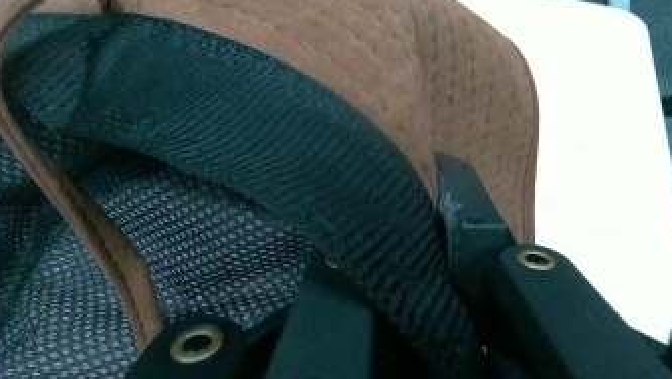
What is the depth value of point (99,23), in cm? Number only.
9.4
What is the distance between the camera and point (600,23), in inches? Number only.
14.4
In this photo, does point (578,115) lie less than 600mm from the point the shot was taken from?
yes
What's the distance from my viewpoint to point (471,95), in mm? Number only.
154
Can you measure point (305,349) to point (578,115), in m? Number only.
0.313
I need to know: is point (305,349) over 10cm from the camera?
no
